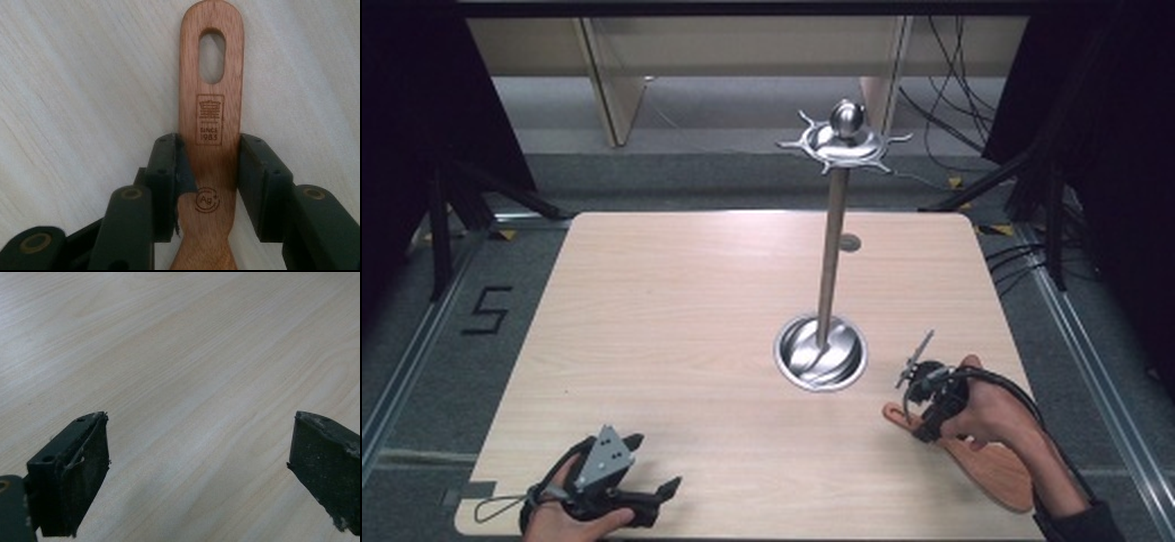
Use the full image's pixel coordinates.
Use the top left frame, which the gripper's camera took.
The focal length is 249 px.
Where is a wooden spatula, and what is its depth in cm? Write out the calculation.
Location: (211, 114)
Endpoints: (181, 135), (238, 137)
Apparent size = sqrt((238 - 181)^2 + (137 - 135)^2) = 57 px
Physical size: about 2.1 cm
Depth = focal length * physical size / apparent size = 249 * 2.1 / 57 = 9.2 cm
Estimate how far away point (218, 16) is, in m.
0.085
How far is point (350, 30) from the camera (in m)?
0.106
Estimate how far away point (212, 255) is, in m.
0.098
